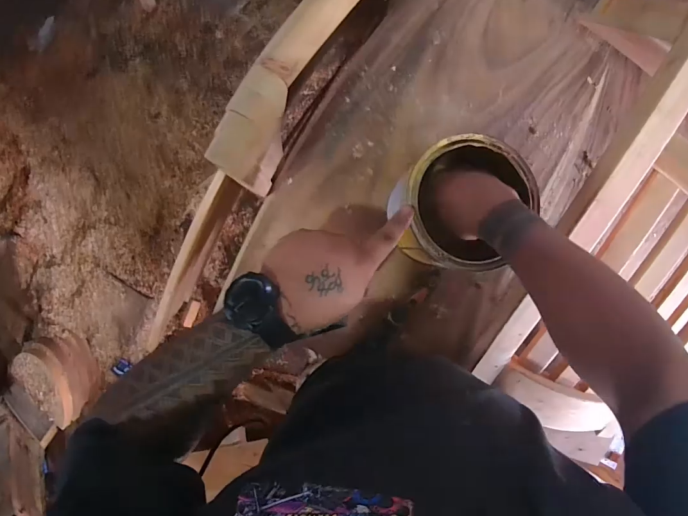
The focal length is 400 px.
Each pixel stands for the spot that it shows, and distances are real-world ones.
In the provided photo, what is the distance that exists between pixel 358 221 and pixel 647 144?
1.395ft

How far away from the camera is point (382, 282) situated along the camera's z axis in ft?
2.003

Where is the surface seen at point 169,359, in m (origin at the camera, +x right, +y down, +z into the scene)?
(-0.159, 0.084, 0.318)

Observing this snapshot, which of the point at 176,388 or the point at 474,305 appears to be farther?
the point at 474,305

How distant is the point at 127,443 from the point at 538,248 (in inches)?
16.91

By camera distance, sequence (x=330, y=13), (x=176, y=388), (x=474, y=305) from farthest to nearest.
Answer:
1. (x=474, y=305)
2. (x=330, y=13)
3. (x=176, y=388)

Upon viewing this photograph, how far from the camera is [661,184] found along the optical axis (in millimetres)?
374

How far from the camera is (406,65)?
0.606 m

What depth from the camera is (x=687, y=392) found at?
200 millimetres

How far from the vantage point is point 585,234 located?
421 millimetres

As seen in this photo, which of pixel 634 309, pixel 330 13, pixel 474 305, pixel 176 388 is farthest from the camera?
pixel 474 305

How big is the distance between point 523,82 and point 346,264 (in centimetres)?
51.0

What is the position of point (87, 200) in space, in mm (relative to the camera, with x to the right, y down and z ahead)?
(-839, -192, 1070)

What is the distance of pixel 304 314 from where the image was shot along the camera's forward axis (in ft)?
1.114

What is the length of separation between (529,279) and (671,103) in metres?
0.284

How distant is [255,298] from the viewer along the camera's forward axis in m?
0.325

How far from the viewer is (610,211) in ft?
1.319

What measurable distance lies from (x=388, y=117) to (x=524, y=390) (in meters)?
0.488

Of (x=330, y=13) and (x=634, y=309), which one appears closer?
(x=634, y=309)

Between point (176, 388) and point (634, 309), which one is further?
point (176, 388)

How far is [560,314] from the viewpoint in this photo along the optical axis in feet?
1.066

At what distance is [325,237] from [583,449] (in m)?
0.675

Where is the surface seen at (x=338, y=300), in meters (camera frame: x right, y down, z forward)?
(-0.005, 0.038, 0.353)
